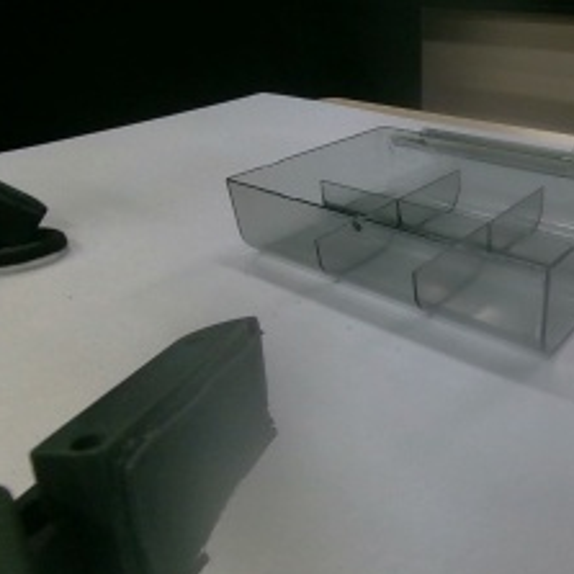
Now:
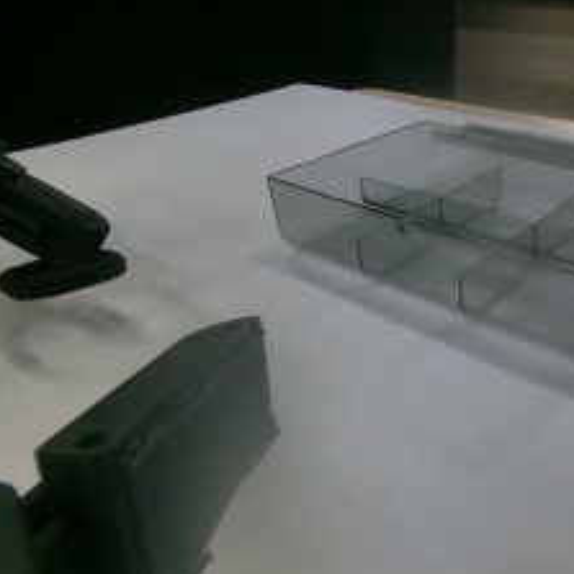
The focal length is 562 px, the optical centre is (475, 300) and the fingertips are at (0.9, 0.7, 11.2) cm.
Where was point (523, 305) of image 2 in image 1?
[478, 298]
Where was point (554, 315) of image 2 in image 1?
[506, 307]
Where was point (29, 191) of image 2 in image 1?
out of view
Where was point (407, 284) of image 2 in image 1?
[366, 282]
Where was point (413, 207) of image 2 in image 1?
[372, 207]
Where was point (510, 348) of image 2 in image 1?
[465, 341]
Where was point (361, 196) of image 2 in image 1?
[321, 199]
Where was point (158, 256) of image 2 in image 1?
[118, 259]
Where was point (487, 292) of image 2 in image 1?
[442, 287]
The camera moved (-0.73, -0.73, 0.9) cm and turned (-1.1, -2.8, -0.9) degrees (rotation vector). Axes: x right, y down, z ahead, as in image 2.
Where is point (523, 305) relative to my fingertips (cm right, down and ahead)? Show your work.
Match in image 1: (478, 298)
Lens distortion: small
With the camera's turn undone = (478, 298) rotated by (1.1, 2.8, 0.9) degrees = (506, 287)
Parallax in y = 287 − 305 = -18 px
Pixels from centre = 287 − 300 = -13 px
Depth = (focal length × move down − pixels from centre × move ahead) / parallax = (562 × (-0.73) − (-13) × 0.9) / (-18) = (-410.26 − (-11.7)) / (-18) = -398.56 / (-18) = 22.1 cm
Right of the camera = (x − centre x) × depth / focal length = (523 − 475) × 22.1 / 562 = 1.9 cm
Down from the camera = (y − centre y) × depth / focal length = (305 − 300) × 22.1 / 562 = 0.2 cm
Offset = (right, down, depth) − fingertips = (1.9, 0.2, 22.1) − (0.9, 0.7, 11.2) = (1.0, -0.5, 10.9) cm
Between the fingers? no
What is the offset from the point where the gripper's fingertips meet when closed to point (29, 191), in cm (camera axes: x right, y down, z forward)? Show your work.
Match in image 1: out of view, so can't triangulate
Estimated depth ≈ 22.9 cm
Right of the camera ≈ -18.4 cm
Down from the camera ≈ -4.5 cm
Offset = (right, down, depth) − fingertips = (-18.4, -4.5, 22.9) − (0.9, 0.7, 11.2) = (-19.3, -5.2, 11.7) cm
Between the fingers? no
